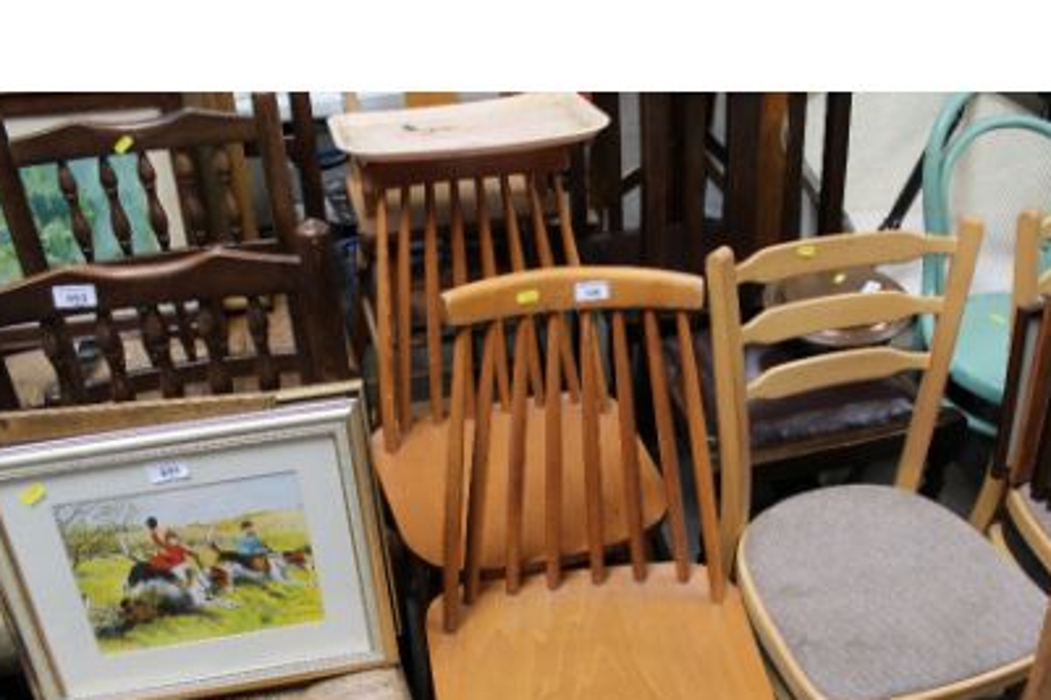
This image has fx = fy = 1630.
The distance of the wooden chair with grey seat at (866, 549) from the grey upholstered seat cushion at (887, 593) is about 0.1 meters.
